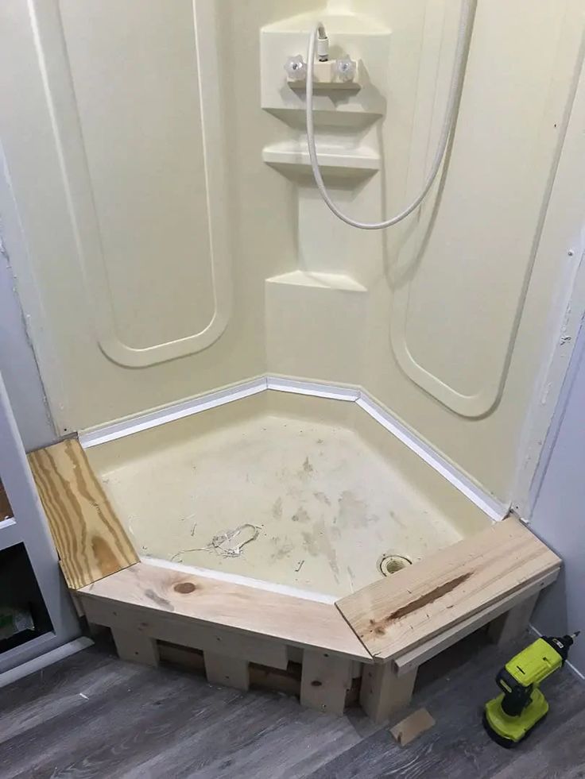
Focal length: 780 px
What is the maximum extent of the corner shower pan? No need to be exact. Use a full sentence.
At its longest, the corner shower pan measures roughly 1.0 meters.
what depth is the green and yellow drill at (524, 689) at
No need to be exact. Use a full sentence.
From the lens, the green and yellow drill at (524, 689) is about 1.3 meters away.
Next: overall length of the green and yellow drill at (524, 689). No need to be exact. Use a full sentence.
The true length of the green and yellow drill at (524, 689), not its pixel size, is 0.2 meters.
